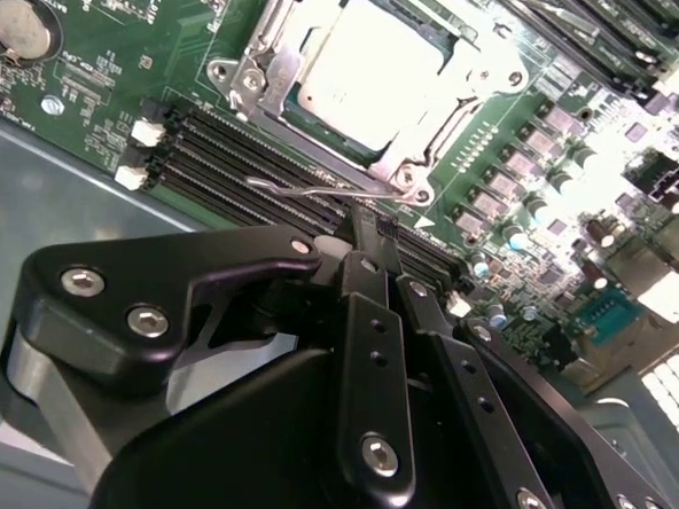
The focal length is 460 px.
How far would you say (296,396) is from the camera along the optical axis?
7.6cm

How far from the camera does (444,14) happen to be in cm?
15.6

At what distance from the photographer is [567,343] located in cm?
21.6

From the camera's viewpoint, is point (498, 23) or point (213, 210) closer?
point (498, 23)

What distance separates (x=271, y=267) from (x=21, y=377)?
0.163 feet

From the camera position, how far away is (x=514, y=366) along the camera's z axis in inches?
4.30

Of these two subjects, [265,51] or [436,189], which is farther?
[436,189]

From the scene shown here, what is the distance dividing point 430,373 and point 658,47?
14.4 centimetres

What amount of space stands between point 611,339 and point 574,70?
125 millimetres

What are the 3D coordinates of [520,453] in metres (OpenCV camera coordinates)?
(0.031, 0.034, 0.076)

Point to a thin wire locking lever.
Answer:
(311, 192)

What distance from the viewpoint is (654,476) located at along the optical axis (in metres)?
0.16

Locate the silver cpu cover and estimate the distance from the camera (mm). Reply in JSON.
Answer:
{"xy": [267, 73], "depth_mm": 163}

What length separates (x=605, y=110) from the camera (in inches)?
6.84

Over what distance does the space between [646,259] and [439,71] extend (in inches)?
4.65

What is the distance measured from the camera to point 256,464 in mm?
62

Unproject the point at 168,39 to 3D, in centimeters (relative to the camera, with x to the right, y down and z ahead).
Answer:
(-6.3, -7.9, 16.4)

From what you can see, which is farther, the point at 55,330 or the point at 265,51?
the point at 265,51

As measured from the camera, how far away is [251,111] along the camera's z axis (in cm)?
17.4
